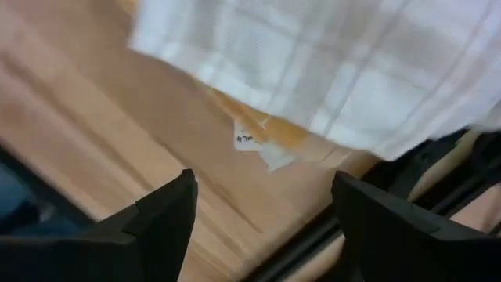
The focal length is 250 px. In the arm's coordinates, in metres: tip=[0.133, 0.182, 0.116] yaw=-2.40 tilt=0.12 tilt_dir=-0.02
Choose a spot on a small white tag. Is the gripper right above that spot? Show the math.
Small white tag: at (246, 144)
Going straight down, the gripper lands at: (273, 123)
Offset right in the image ~ -0.025 m
Offset up in the image ~ -0.019 m
Image right, in the arm's axes = (cos(yaw), sin(yaw)) = (cos(-2.40), sin(-2.40)) = (-0.737, -0.675)
Image up, in the arm's axes = (-sin(yaw), cos(yaw)) = (0.675, -0.737)
Move = offset right * image right + offset up * image up = -0.025 * (-0.737, -0.675) + (-0.019) * (0.675, -0.737) = (0.006, 0.031) m
Target = tip + move = (0.133, 0.182) + (0.006, 0.031) = (0.139, 0.213) m
Distance to move = sqrt(0.006**2 + 0.031**2) = 0.032 m
Lined up (within 0.02 m)? 0.032 >= 0.02, so no
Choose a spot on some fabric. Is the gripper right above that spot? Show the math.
Fabric: at (373, 70)
Going straight down, the gripper lands at: (273, 123)
Offset right in the image ~ 0.055 m
Offset up in the image ~ 0.048 m
Image right, in the arm's axes = (cos(yaw), sin(yaw)) = (cos(-2.40), sin(-2.40)) = (-0.737, -0.675)
Image up, in the arm's axes = (-sin(yaw), cos(yaw)) = (0.675, -0.737)
Move = offset right * image right + offset up * image up = 0.055 * (-0.737, -0.675) + 0.048 * (0.675, -0.737) = (-0.008, -0.073) m
Target = tip + move = (0.133, 0.182) + (-0.008, -0.073) = (0.125, 0.109) m
Distance to move = sqrt((-0.008)**2 + (-0.073)**2) = 0.073 m
Lined up (within 0.02 m)? 0.073 >= 0.02, so no
